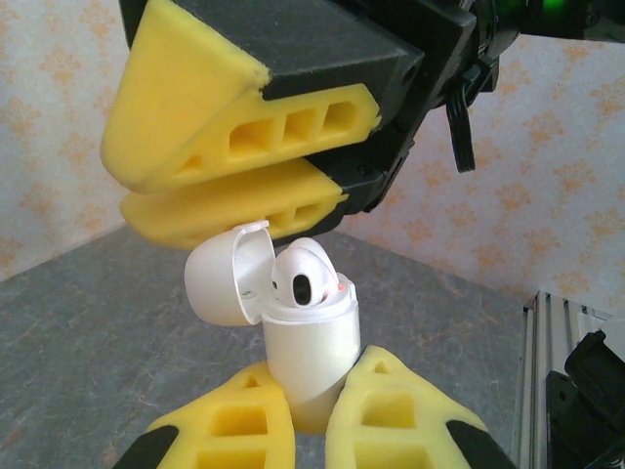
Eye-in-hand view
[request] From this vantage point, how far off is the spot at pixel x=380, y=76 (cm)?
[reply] About 8.7 centimetres from the camera.
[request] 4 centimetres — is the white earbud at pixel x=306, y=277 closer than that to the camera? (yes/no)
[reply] No
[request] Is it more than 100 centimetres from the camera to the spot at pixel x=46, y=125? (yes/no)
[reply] No
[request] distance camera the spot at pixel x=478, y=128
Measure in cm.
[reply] Looks like 65.3 centimetres.
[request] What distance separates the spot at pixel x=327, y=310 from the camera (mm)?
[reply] The camera is 75 millimetres from the spot at pixel x=327, y=310.
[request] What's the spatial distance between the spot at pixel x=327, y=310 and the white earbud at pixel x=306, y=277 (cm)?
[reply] My estimate is 0.8 centimetres.
